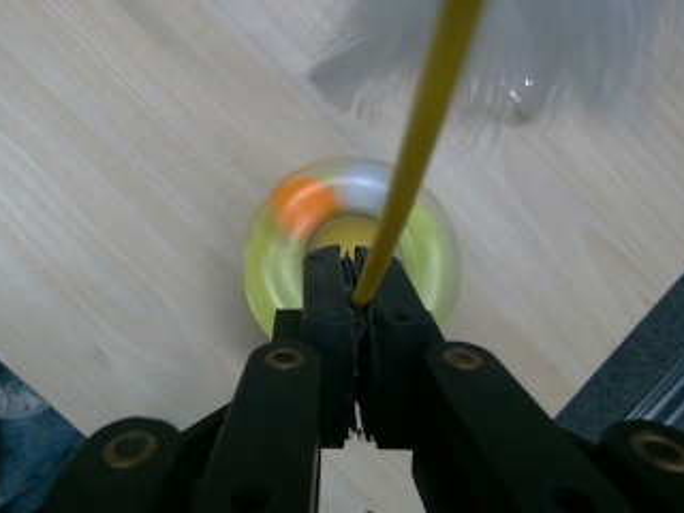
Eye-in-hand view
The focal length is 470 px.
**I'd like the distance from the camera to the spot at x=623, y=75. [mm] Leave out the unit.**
262

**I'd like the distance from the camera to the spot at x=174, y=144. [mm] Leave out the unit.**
218

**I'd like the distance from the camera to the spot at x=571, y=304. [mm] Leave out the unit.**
259

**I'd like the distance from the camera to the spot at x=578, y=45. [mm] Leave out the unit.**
255

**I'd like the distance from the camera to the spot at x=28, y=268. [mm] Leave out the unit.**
208

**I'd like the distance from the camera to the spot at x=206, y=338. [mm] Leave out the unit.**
223

